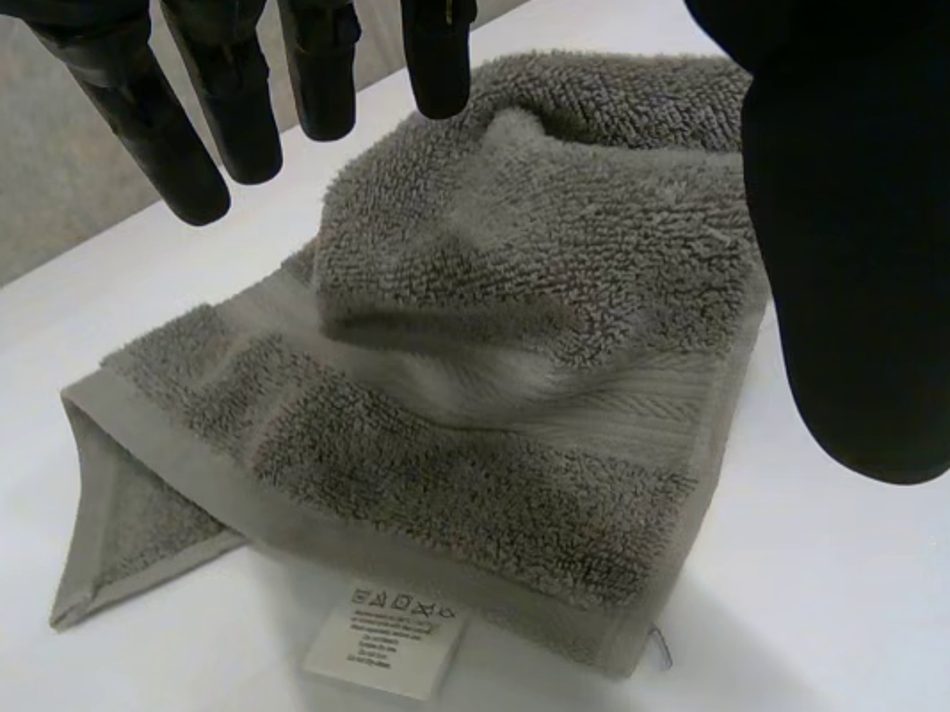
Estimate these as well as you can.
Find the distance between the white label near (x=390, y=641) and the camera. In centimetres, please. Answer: 19.8 centimetres
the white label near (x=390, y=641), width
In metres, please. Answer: 0.029 metres
